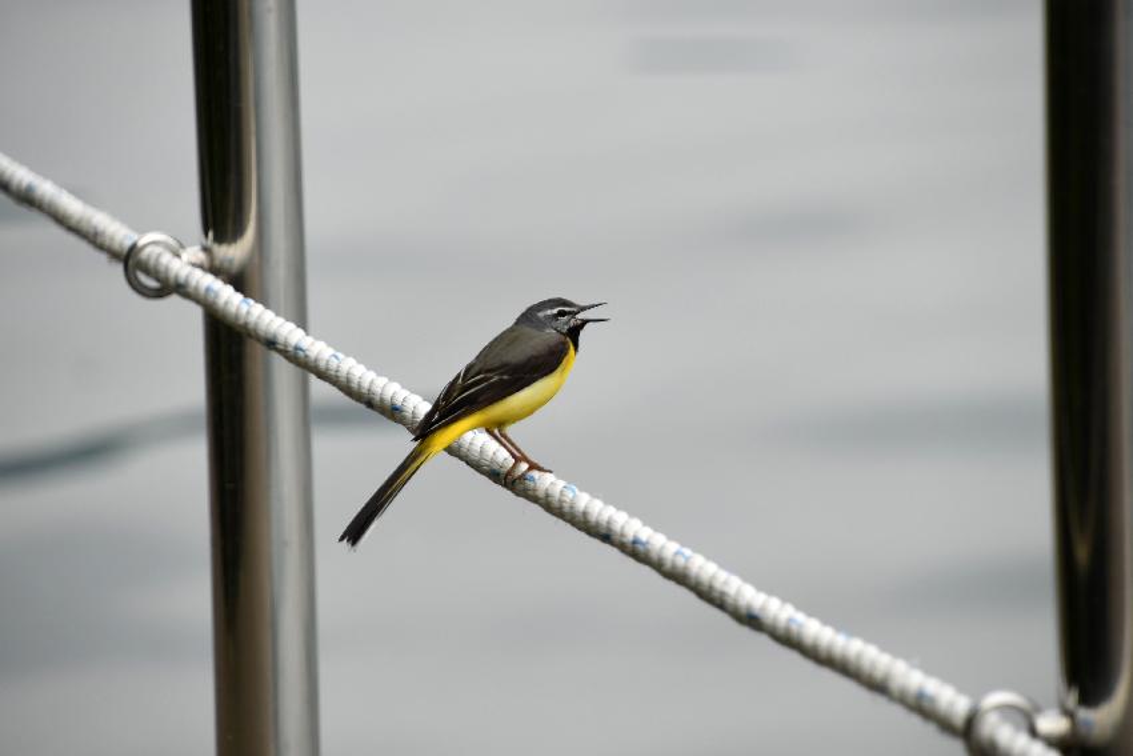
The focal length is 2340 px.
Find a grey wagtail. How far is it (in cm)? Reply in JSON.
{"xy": [491, 396], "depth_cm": 110.2}
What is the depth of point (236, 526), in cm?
106.9
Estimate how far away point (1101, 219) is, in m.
0.72
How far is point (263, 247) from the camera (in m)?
1.07
